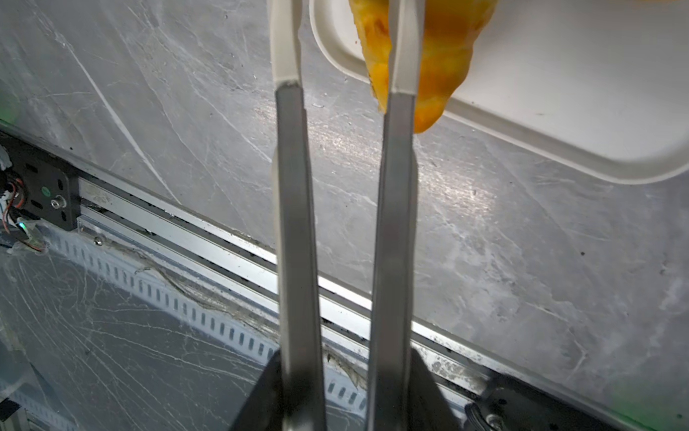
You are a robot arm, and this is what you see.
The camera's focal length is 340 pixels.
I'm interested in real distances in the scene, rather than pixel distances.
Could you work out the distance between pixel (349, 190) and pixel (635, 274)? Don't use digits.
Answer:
Seven inches
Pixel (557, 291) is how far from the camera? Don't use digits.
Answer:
Nine inches
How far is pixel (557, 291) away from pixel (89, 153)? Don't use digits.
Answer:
Sixteen inches
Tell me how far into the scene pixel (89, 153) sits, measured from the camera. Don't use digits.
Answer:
Twelve inches
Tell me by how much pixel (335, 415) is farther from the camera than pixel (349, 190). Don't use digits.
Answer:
Four inches
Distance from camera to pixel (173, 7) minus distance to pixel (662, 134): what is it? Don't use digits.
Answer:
Two inches
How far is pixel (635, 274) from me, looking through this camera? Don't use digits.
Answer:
Eight inches
